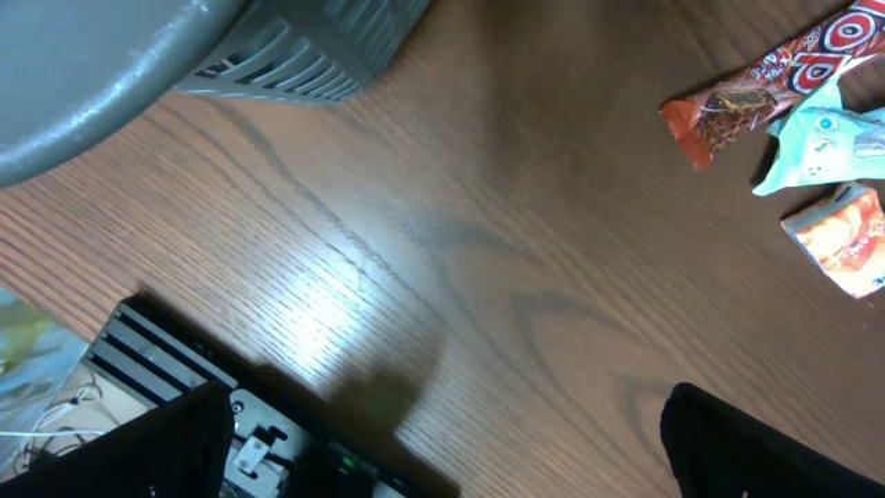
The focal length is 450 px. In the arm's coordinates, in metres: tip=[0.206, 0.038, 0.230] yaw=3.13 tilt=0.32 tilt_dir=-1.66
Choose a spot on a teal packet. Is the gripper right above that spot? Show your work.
Teal packet: at (831, 152)
Spot straight below the gripper: (436, 249)
Offset right in the picture ~ 0.251 m
Offset up in the picture ~ 0.072 m
Picture right, in the arm's axes = (cos(yaw), sin(yaw)) = (cos(3.13), sin(3.13)) = (-1.000, 0.012)
Picture up, in the arm's axes = (-sin(yaw), cos(yaw)) = (-0.012, -1.000)
Move = offset right * picture right + offset up * picture up = 0.251 * (-1.000, 0.012) + 0.072 * (-0.012, -1.000) = (-0.252, -0.069) m
New position = tip + move = (0.206, 0.038) + (-0.252, -0.069) = (-0.046, -0.031) m
Length of the move = sqrt((-0.252)**2 + (-0.069)**2) = 0.261 m
Lined up (within 0.02 m)? 0.261 >= 0.02, so no
